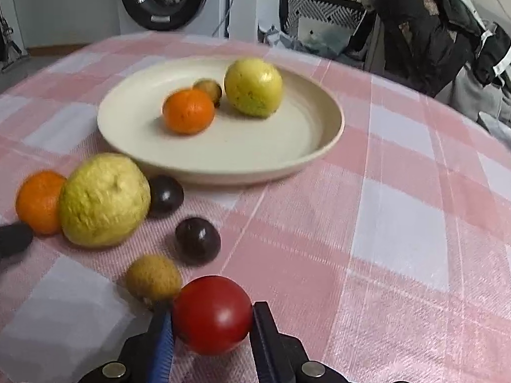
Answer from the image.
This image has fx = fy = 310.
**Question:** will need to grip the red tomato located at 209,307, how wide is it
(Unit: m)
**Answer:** 0.03 meters, roughly.

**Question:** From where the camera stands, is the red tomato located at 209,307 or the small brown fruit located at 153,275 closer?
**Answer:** The red tomato, I think.

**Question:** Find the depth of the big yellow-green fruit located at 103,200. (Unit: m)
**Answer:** Somewhere near 0.14 meters.

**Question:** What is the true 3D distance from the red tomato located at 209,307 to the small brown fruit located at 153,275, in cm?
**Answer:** Close to 3 centimeters.

